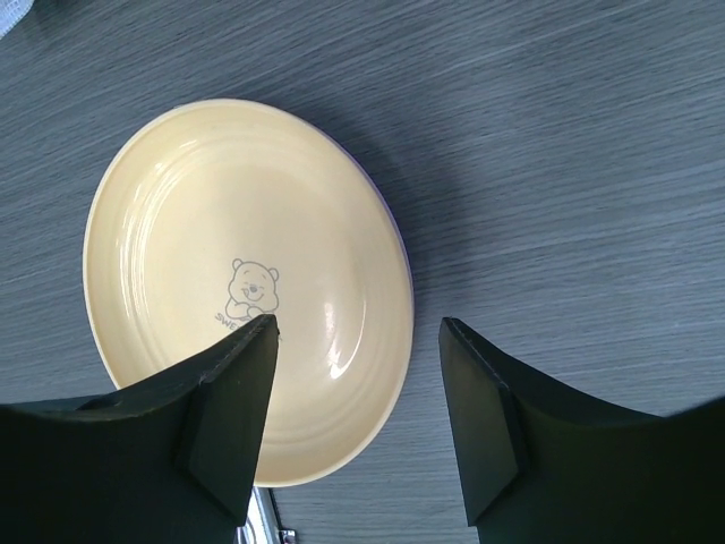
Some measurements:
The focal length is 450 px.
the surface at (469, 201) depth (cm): 21
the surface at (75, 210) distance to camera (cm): 29
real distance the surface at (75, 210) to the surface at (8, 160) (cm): 6
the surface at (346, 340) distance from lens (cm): 23
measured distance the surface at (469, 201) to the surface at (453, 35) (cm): 8
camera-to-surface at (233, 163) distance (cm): 23
